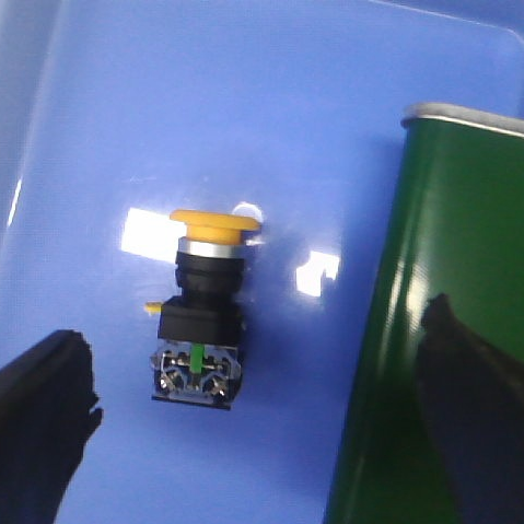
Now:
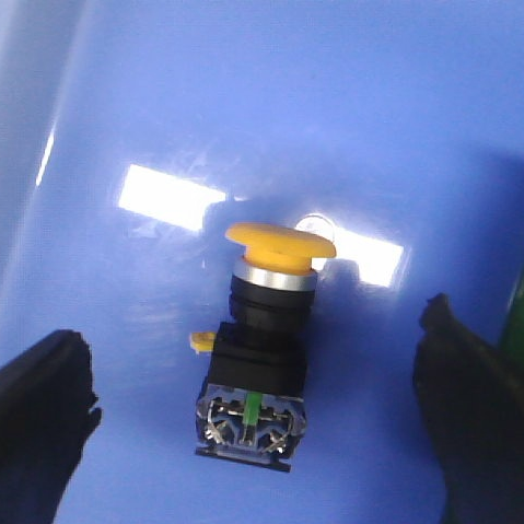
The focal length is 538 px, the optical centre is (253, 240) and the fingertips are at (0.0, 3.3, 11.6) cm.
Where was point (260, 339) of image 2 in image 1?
[200, 300]
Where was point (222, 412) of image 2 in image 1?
[173, 364]
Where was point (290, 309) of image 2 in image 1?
[222, 272]
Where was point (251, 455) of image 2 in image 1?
[197, 398]
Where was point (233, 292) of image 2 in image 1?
[178, 265]
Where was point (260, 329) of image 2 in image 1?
[199, 291]
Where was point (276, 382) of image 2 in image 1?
[214, 334]
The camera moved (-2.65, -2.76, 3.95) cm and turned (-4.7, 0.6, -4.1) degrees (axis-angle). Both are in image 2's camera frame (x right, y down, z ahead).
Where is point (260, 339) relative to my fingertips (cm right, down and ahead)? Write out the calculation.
Same point in image 1: (200, 300)
Lens distortion: small
Without the rotation = (200, 300) rotated by (4.7, -0.6, 4.1) degrees = (192, 252)
Shift in y = 252 - 339 = -87 px
Pixels from centre = 252 - 240 = 12 px
Depth = (focal length × move down - pixels from centre × move ahead) / shift = (538 × (-2.76) - 12 × 3.95) / (-87) = (-1484.88 - 47.4) / (-87) = -1532.28 / (-87) = 17.6 cm
Right of the camera = (x - centre x) × depth / focal length = (260 - 253) × 17.6 / 538 = 0.2 cm
Down from the camera = (y - centre y) × depth / focal length = (339 - 240) × 17.6 / 538 = 3.2 cm
Offset = (right, down, depth) - fingertips = (0.2, 3.2, 17.6) - (0.0, 3.3, 11.6) = (0.2, -0.1, 6.0) cm
Between the fingers? no
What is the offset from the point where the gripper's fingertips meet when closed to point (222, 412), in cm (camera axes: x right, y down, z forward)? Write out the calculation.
Same point in image 1: (173, 364)
Lens distortion: small
Without the rotation = (173, 364) rotated by (4.7, -0.6, 4.1) degrees = (161, 312)
Shift in y = 312 - 412 = -100 px
Pixels from centre = 312 - 240 = 72 px
Depth = (focal length × move down - pixels from centre × move ahead) / shift = (538 × (-2.76) - 72 × 3.95) / (-100) = (-1484.88 - 284.4) / (-100) = -1769.28 / (-100) = 17.7 cm
Right of the camera = (x - centre x) × depth / focal length = (222 - 253) × 17.7 / 538 = -1.0 cm
Down from the camera = (y - centre y) × depth / focal length = (412 - 240) × 17.7 / 538 = 5.7 cm
Offset = (right, down, depth) - fingertips = (-1.0, 5.7, 17.7) - (0.0, 3.3, 11.6) = (-1.0, 2.4, 6.1) cm
Between the fingers? no
